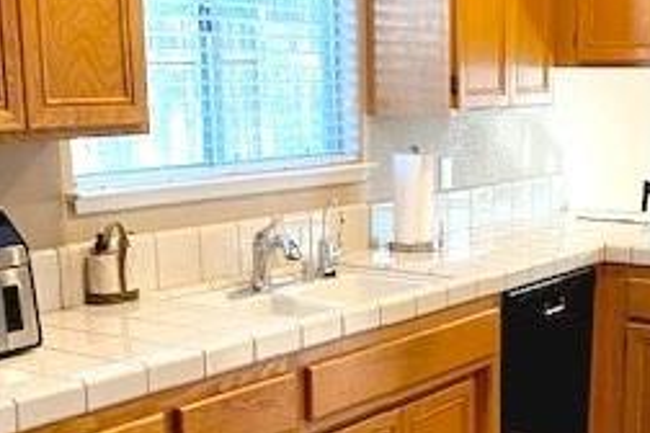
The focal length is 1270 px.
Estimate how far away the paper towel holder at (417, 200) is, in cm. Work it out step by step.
Edge pixels: (415, 147), (413, 253)
True size ≈ 33.3 cm
Size in the image = √((415 − 413)² + (253 − 147)²) = 106 px
Distance from the camera = focal length × true size ÷ size in the image = 1270 × 33.3 ÷ 106 = 399.0 cm
